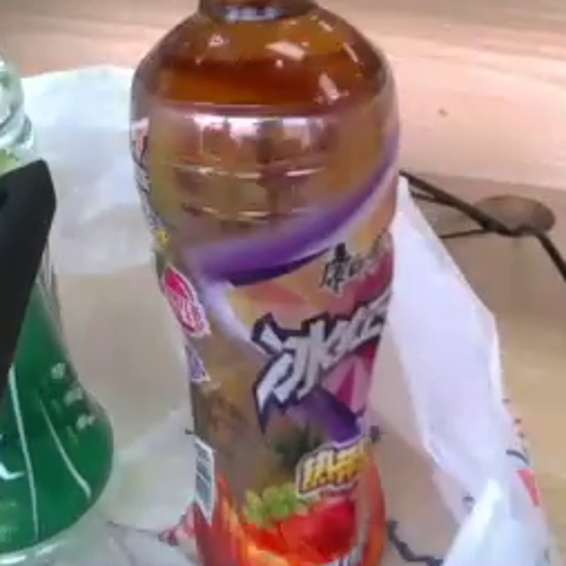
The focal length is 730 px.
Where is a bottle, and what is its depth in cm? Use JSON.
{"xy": [264, 96], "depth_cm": 14.4}
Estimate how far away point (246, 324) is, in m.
0.162
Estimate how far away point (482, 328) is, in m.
0.251
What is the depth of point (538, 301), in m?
0.367
